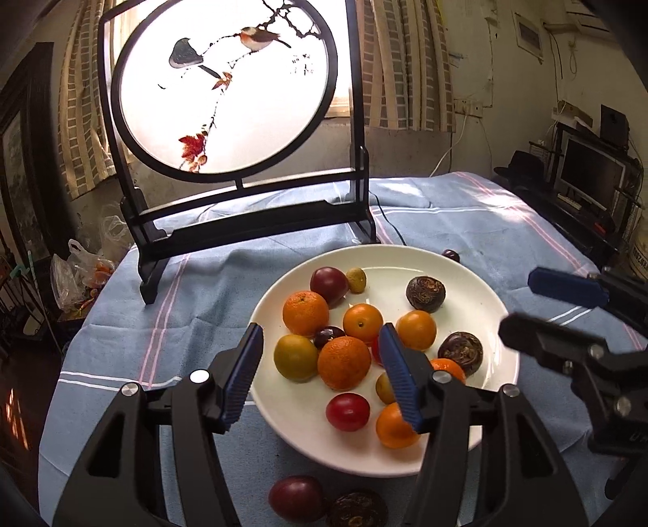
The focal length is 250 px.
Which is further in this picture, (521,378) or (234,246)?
(234,246)

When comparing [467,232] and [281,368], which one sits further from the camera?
[467,232]

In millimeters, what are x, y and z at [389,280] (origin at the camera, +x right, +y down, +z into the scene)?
(83, 17, 288)

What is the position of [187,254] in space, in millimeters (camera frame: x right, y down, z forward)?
(-221, -21, 373)

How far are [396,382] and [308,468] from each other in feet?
0.404

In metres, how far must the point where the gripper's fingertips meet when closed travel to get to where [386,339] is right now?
0.038

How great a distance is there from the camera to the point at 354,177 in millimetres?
336

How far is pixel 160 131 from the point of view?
0.763ft

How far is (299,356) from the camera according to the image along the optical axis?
0.621 ft

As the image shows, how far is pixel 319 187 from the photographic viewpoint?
534 millimetres

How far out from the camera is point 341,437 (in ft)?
0.511

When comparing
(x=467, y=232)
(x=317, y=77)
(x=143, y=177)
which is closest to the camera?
(x=317, y=77)

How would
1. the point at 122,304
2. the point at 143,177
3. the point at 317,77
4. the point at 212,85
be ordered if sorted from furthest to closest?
the point at 143,177
the point at 122,304
the point at 317,77
the point at 212,85

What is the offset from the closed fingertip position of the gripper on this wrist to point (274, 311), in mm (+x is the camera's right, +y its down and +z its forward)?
(-46, 11, 116)

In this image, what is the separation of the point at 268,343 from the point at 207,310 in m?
0.093

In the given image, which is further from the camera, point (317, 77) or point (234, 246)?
point (234, 246)

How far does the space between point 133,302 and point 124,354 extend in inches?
3.98

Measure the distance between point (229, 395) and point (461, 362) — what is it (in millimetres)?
182

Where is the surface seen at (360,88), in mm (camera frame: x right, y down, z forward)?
(52, -230, 259)

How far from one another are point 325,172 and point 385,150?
793mm

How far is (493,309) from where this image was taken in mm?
209

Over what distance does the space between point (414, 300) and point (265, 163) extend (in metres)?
0.250

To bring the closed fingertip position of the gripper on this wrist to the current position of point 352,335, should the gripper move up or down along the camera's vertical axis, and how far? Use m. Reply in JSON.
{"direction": "down", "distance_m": 0.023}

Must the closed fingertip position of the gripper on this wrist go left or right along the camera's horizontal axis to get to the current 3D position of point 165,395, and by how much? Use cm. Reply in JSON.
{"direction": "left", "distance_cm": 5.5}

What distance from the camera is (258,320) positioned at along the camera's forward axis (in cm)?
23.0

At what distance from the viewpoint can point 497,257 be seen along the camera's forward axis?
1.050 ft

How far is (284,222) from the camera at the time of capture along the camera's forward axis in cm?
35.7
